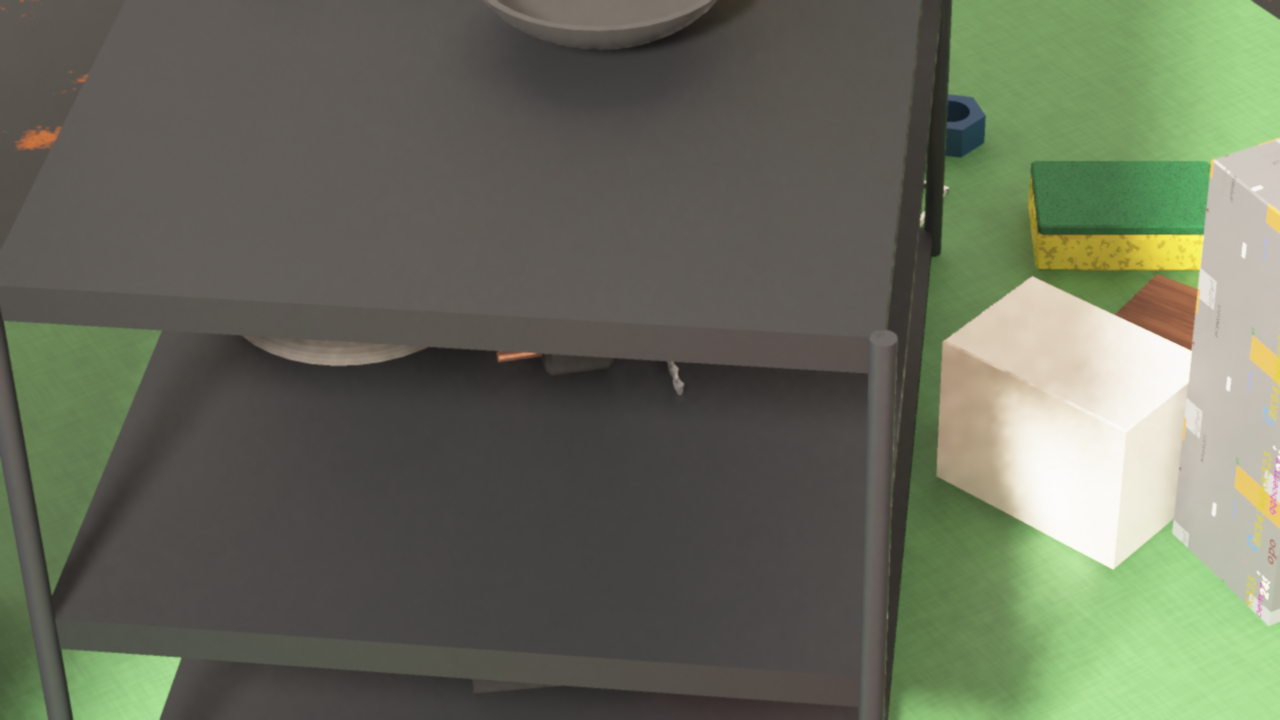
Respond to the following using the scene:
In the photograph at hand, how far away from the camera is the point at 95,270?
1.034 metres

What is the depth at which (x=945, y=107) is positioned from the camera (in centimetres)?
150.3

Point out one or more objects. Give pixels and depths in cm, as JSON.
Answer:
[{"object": "box", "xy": [1065, 419], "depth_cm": 134.2}]

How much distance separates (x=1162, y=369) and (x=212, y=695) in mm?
422

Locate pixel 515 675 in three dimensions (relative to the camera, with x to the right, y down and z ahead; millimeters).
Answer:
(-43, 110, 1104)

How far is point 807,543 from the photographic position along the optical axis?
114.0cm

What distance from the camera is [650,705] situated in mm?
1283

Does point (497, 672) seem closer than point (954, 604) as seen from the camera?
Yes

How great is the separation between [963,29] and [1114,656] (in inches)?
19.84

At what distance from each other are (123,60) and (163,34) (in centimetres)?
2.1

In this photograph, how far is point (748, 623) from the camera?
1106mm

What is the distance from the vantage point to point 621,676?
3.601 ft

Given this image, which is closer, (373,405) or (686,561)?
(686,561)

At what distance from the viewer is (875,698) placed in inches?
42.64

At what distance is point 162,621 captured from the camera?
1.113 m

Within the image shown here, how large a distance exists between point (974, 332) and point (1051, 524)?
0.090 meters

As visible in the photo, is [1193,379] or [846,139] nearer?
[846,139]

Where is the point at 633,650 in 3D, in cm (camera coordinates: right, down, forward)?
(-0.2, 10.0, 109.6)
